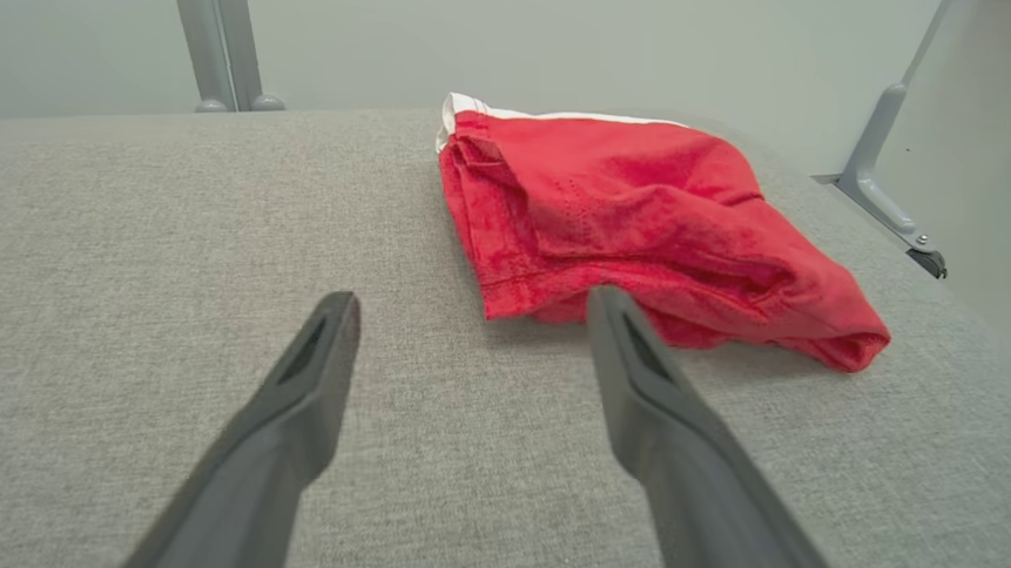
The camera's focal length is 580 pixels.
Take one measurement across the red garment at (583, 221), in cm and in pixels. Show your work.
True size ≈ 13.7 cm
Edge pixels: (447, 201), (827, 257)
Size in pixels = √((827 − 447)² + (257 − 201)²) = 384 px
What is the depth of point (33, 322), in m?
0.203
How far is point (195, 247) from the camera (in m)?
0.242
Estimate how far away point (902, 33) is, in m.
0.804
